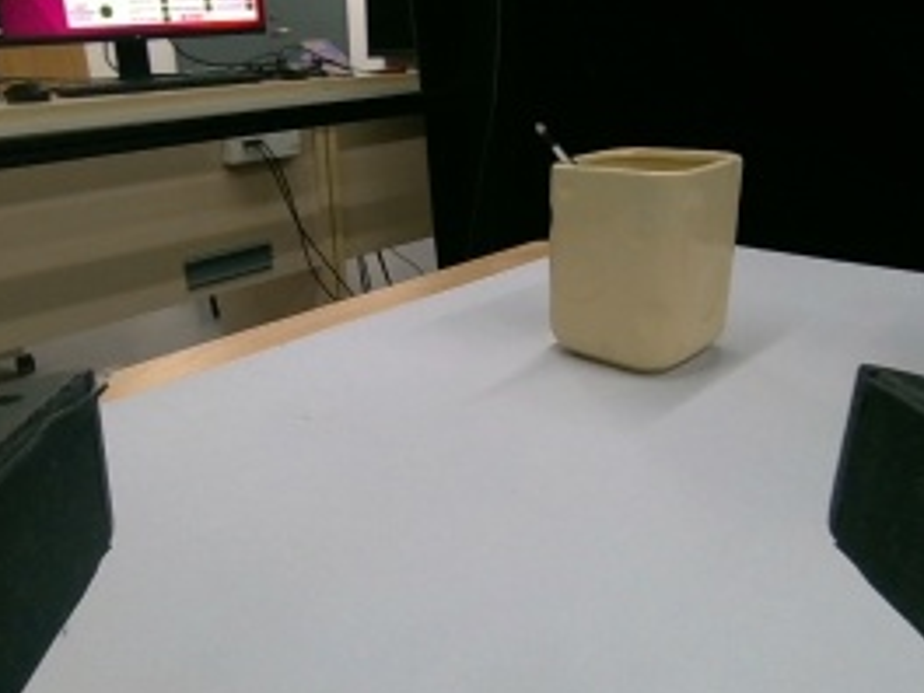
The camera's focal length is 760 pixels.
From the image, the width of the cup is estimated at ten centimetres.
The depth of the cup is thirty-eight centimetres.
